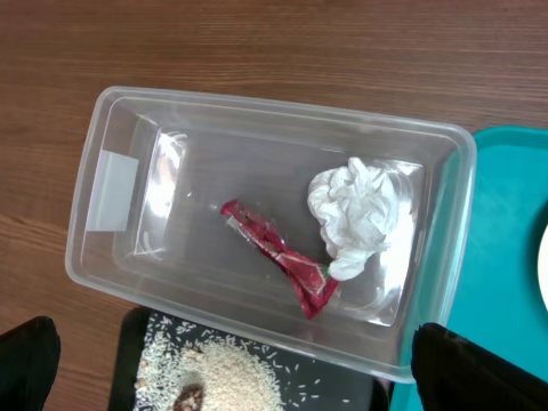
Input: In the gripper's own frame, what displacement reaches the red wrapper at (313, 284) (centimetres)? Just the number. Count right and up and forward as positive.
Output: 7.2, -15.0, 21.3
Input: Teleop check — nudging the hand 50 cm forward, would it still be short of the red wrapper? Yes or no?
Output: No
